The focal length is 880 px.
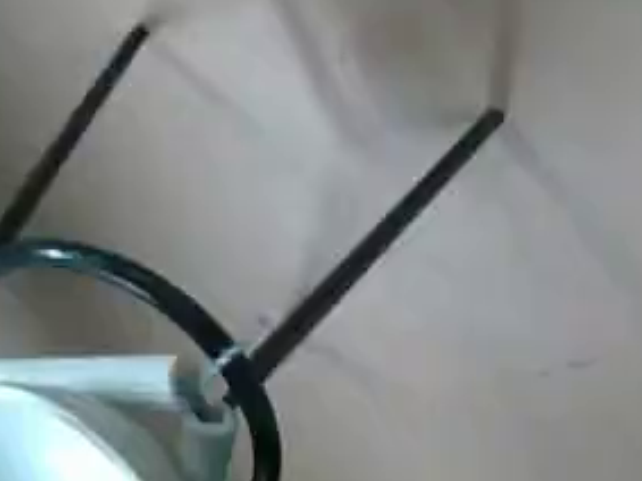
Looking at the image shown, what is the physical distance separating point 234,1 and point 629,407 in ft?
0.573

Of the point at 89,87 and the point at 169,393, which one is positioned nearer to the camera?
the point at 169,393

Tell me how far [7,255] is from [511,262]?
0.519 feet

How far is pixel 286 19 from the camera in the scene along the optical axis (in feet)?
0.843

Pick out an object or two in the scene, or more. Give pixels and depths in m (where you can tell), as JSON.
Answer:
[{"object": "tripod", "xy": [96, 264]}, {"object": "triangle", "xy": [87, 375], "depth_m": 0.159}]

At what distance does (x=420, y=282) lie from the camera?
0.288 metres

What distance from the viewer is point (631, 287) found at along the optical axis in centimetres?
26.6

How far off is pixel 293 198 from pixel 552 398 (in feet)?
0.347

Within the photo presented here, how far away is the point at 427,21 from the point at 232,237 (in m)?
0.100

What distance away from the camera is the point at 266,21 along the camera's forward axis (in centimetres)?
25.9

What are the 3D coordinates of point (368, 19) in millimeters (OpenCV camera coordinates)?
(12, -61, 250)

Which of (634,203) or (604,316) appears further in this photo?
(604,316)

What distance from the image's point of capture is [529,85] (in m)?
0.246

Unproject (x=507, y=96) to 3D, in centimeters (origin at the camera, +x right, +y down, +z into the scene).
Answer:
(5.0, -3.9, 24.9)

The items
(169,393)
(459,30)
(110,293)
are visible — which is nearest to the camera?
(169,393)

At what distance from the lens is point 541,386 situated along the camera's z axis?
294 mm

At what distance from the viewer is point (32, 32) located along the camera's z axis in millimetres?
286

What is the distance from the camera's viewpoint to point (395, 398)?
1.035 ft
